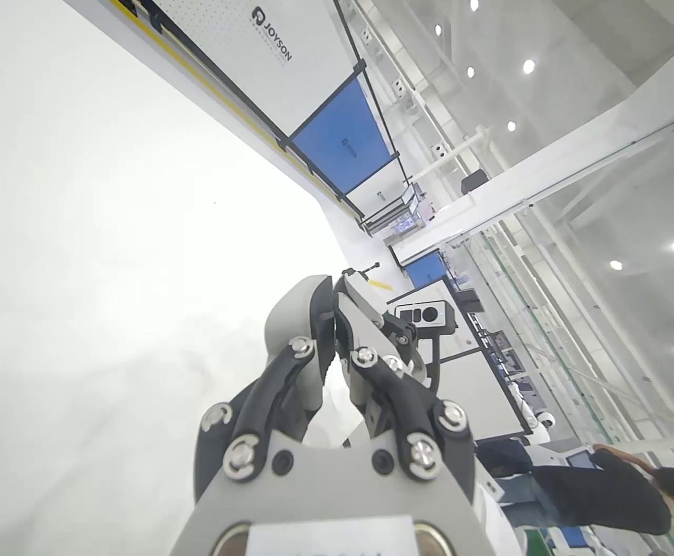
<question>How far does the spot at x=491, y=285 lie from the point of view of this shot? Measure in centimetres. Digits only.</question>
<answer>445.0</answer>
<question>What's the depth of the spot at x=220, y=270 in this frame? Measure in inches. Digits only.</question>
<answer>11.7</answer>
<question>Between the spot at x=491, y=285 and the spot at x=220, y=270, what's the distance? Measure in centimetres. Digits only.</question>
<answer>520.2</answer>
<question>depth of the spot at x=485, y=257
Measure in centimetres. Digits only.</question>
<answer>444.3</answer>
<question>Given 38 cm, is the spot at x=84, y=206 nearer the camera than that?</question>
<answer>Yep.</answer>
